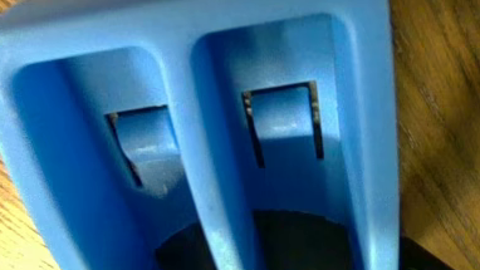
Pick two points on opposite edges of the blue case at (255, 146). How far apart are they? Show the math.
Actual span: about 5.2 cm
Edges: (7, 166), (395, 136)
Apparent span = sqrt((395 - 7)^2 + (166 - 136)^2) = 389 px
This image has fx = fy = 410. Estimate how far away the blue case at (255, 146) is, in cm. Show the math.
Depth = focal length * actual span / apparent span = 410 * 5.2 / 389 = 5.5 cm
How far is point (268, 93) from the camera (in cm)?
6.4
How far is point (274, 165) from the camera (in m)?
0.069
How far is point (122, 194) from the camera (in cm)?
7.0
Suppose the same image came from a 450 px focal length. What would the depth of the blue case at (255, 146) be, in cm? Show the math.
Depth = focal length * actual span / apparent span = 450 * 5.2 / 389 = 6.0 cm
